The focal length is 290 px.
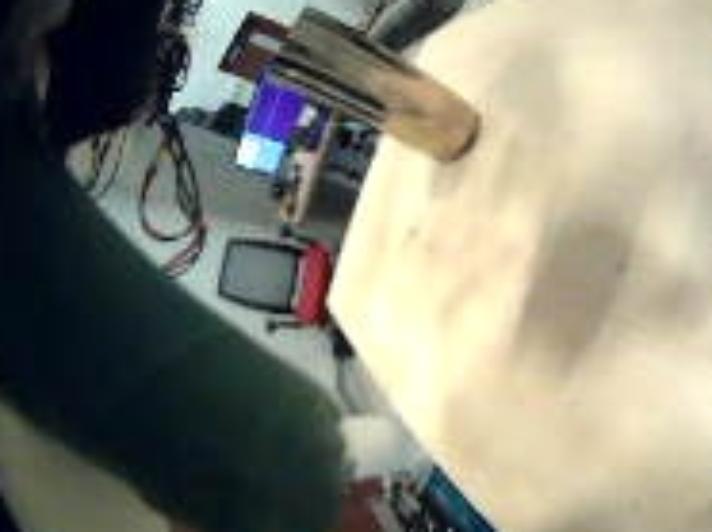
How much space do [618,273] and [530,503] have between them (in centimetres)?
23.6

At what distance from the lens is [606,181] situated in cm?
18.1

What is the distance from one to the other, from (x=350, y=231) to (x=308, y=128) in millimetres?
1395

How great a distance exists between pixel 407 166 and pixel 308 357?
7.125 feet

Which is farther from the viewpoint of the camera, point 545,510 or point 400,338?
point 400,338

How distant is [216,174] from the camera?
2291 millimetres

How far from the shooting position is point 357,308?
608 mm

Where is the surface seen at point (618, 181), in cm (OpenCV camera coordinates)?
(21.9, -7.6, 17.1)

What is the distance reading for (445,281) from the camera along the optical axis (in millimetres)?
367

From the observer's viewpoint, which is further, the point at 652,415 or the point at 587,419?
the point at 587,419

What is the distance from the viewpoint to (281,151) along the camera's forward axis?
2.060 m

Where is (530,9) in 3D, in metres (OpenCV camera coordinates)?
(0.242, -0.433, 0.306)

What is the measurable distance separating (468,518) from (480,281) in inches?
13.42

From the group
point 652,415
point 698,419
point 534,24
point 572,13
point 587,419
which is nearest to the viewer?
point 698,419

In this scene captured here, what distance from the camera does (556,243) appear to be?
22.3 centimetres

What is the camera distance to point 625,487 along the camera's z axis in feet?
0.382

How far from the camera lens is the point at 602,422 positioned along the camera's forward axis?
0.151m

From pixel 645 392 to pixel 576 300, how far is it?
98 mm

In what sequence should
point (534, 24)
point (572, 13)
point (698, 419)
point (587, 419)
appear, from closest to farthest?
point (698, 419) < point (587, 419) < point (572, 13) < point (534, 24)

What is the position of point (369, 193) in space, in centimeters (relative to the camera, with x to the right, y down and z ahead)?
(2.6, -17.1, 68.0)

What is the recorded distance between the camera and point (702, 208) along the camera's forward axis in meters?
0.101

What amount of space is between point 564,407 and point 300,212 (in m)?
1.319

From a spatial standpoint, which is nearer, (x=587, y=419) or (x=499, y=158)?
(x=587, y=419)
